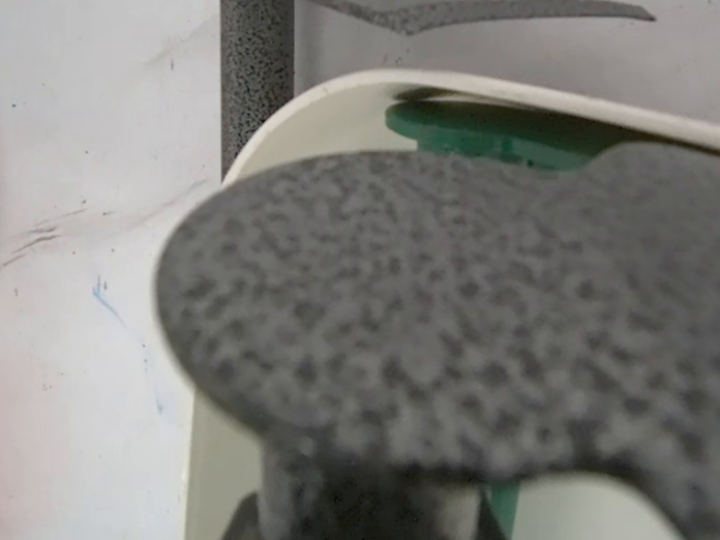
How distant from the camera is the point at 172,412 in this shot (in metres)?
0.298

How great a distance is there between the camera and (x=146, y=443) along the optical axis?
31.2 cm

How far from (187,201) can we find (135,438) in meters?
0.107

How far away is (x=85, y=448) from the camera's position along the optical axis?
1.113ft

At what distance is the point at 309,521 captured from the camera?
67mm

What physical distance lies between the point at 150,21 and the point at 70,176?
0.084 meters

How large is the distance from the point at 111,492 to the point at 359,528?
0.299 m

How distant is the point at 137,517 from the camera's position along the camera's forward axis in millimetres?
326

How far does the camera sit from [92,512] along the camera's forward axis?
1.135 ft

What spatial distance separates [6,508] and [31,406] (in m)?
0.066

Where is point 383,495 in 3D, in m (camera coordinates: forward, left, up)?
(0.065, -0.002, -0.018)

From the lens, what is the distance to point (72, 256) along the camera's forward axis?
31.7cm

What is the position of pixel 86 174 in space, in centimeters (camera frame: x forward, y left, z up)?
(30.1, 11.9, 4.0)

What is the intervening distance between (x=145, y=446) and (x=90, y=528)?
6.5 centimetres

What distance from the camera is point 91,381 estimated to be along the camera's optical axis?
0.327 metres

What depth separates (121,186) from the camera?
0.289 meters

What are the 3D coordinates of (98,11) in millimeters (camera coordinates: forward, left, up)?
(275, 108, 100)
